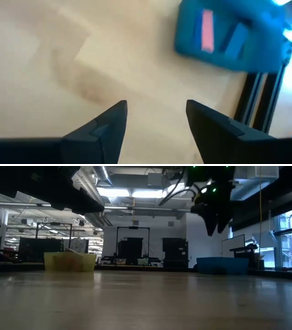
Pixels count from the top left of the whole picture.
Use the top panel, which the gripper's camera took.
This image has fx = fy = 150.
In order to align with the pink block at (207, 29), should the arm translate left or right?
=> right
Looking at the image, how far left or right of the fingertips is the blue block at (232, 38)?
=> right by 16.0cm
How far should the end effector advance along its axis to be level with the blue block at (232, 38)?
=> 20.9cm
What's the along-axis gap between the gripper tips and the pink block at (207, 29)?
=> 16.2cm
